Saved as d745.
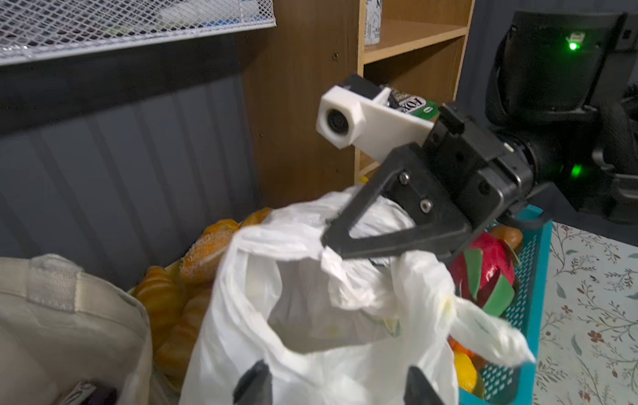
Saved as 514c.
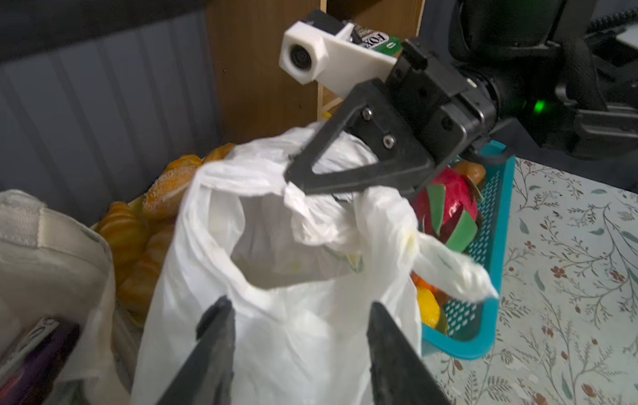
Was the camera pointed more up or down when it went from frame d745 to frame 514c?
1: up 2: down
2
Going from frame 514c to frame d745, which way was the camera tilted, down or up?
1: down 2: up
2
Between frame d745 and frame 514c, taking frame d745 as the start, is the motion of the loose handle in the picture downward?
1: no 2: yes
1
